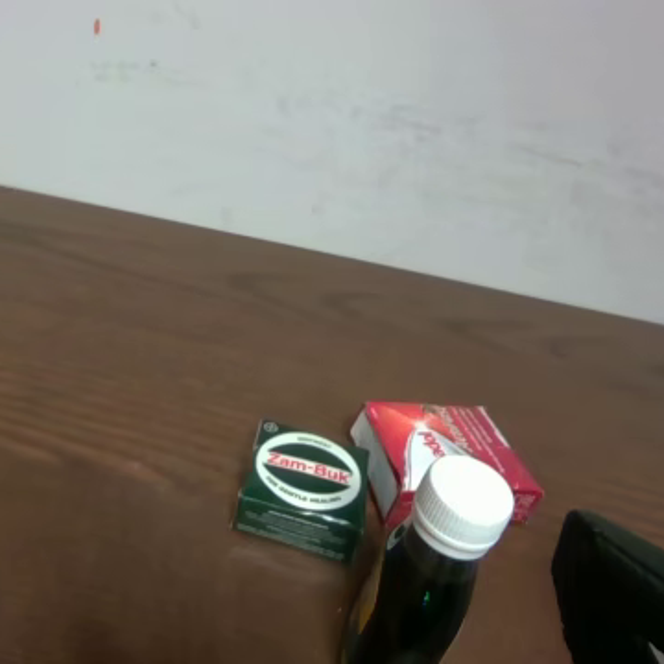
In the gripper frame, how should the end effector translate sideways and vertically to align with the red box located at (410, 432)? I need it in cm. right by 8.6cm; down by 12.5cm
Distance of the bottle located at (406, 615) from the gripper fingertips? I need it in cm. approx. 13.8cm
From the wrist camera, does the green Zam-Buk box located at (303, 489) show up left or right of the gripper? right
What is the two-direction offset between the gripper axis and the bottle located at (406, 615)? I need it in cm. right by 5.3cm; down by 10.6cm
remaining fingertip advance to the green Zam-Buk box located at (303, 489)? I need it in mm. approx. 162mm
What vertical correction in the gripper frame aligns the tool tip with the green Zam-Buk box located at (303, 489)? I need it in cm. down by 12.7cm
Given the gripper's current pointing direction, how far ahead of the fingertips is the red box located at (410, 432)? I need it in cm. approx. 20.6cm
